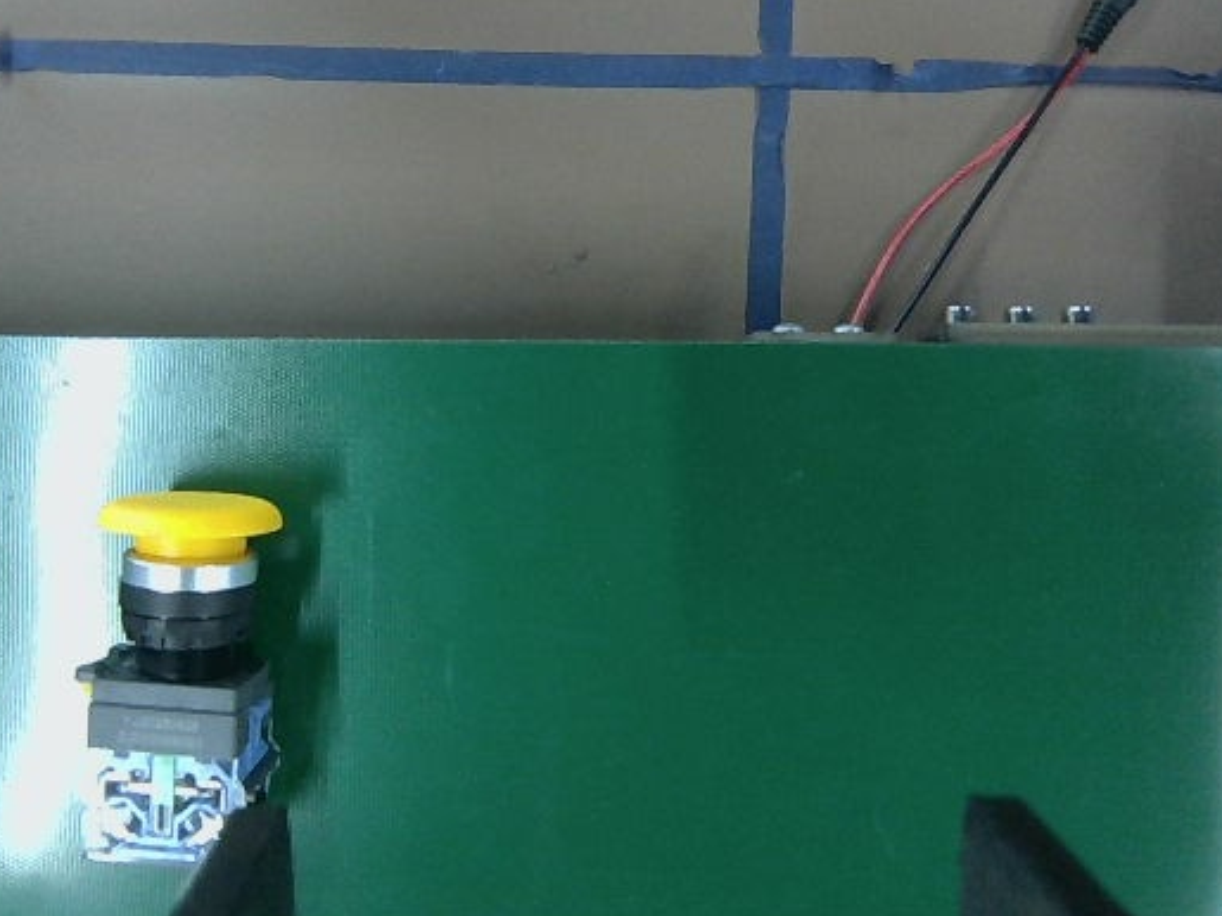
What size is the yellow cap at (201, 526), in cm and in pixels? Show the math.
Actual size ≈ 3.9 cm
Edges: (103, 526), (281, 526)
Size in the image = 281 − 103 = 178 px
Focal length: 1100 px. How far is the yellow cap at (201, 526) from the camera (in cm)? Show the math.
Depth = focal length × actual size ÷ size in the image = 1100 × 3.9 ÷ 178 = 24.1 cm
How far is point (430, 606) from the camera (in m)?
0.265
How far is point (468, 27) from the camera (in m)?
0.335
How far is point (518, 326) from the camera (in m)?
0.333
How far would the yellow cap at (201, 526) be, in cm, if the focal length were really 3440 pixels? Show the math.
Depth = focal length × actual size ÷ size in the image = 3440 × 3.9 ÷ 178 = 75.4 cm
